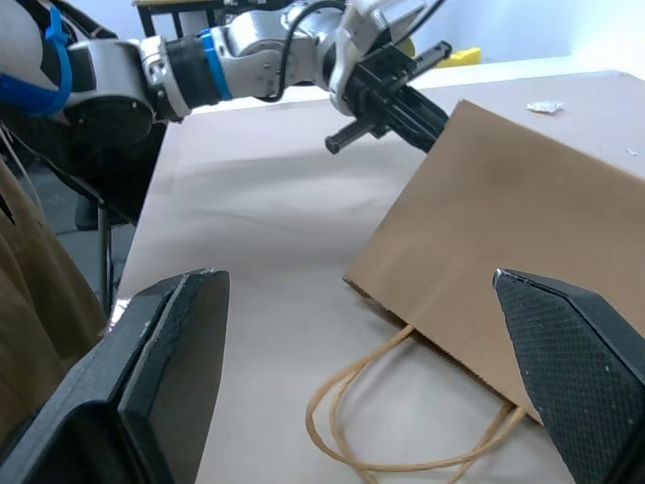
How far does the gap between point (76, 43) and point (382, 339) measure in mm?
320

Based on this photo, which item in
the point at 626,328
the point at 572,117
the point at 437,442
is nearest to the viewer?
the point at 626,328

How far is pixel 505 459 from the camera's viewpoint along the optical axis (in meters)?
0.187

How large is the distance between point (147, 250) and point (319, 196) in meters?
0.166

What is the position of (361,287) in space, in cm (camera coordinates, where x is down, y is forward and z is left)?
(3.1, 27.1, -2.9)

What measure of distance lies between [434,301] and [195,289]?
0.637ft

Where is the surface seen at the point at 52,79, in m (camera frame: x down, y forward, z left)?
(-0.115, 0.279, 0.187)

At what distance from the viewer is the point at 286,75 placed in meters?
0.351

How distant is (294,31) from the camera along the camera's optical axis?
13.05 inches

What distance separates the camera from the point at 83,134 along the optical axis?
0.329 metres

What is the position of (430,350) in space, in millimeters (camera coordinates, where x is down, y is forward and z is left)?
(65, 239, -68)

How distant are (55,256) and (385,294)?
2.447ft

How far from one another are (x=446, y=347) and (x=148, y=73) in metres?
0.319

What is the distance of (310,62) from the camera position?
0.348 metres

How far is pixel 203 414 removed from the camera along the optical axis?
2.97 inches

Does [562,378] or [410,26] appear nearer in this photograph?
[562,378]

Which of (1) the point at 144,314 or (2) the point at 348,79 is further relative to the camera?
(2) the point at 348,79

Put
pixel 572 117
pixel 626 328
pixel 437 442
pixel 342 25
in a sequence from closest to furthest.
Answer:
pixel 626 328, pixel 437 442, pixel 342 25, pixel 572 117

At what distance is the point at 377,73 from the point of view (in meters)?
0.307

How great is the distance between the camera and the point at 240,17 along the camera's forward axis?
34.5 centimetres

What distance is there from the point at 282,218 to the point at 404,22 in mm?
185

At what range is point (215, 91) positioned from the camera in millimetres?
355

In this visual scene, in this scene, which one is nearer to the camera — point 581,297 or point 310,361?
point 581,297
